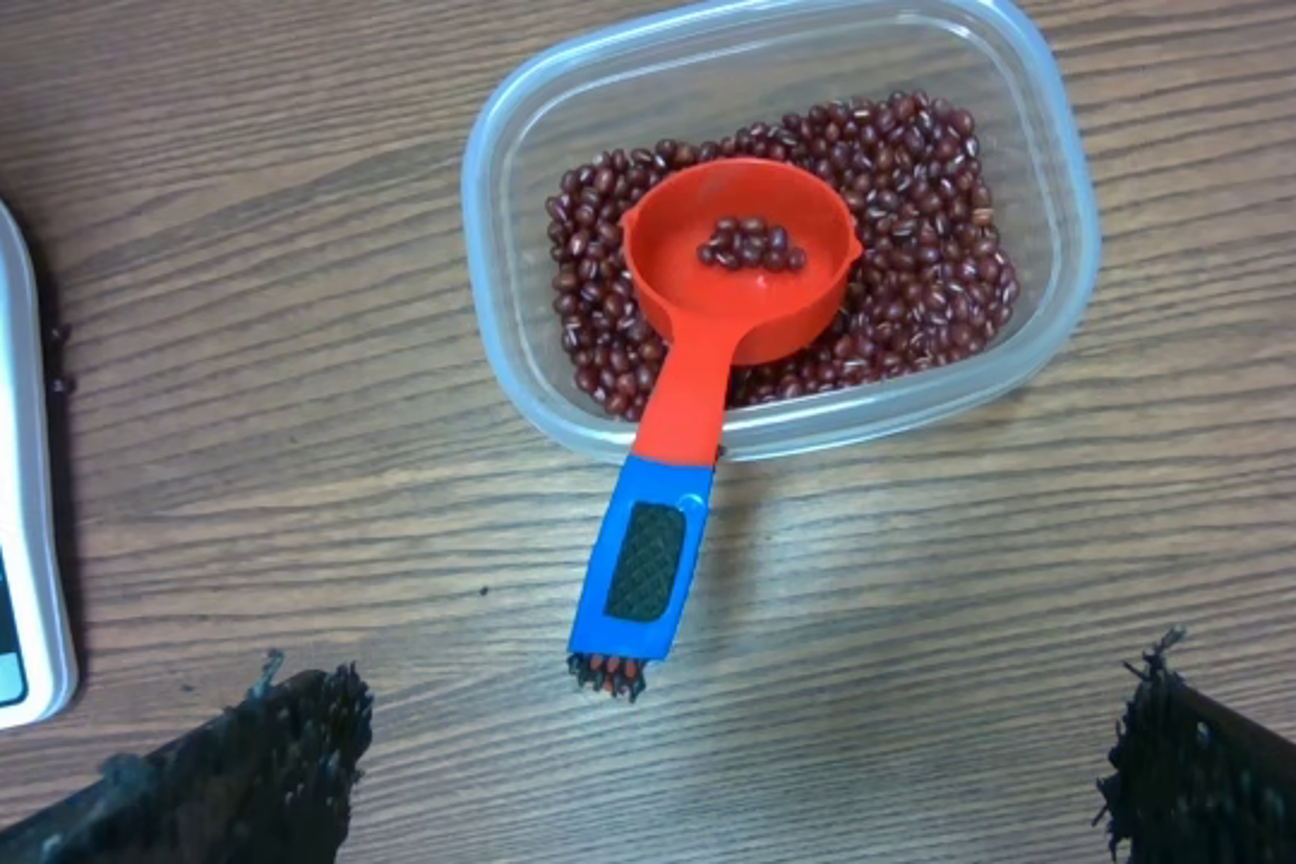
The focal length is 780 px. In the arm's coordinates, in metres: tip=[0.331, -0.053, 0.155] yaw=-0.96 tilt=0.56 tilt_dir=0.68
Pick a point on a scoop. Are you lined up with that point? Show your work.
Scoop: at (630, 615)
Going straight down, the gripper lands at: (771, 599)
Gap right in the picture ≈ -0.028 m
Gap up in the picture ≈ 0.004 m
Picture right, in the arm's axes = (cos(yaw), sin(yaw)) = (cos(-0.96), sin(-0.96)) = (0.574, -0.819)
Picture up, in the arm's axes = (-sin(yaw), cos(yaw)) = (0.819, 0.574)
Move = gap right × picture right + gap up × picture up = -0.028 × (0.574, -0.819) + 0.004 × (0.819, 0.574) = (-0.013, 0.025) m
New position = tip + move = (0.331, -0.053) + (-0.013, 0.025) = (0.318, -0.028) m
Distance to move = √((-0.013)² + 0.025²) = 0.028 m
Lined up (within 0.02 m)? 0.028 ≥ 0.02, so no
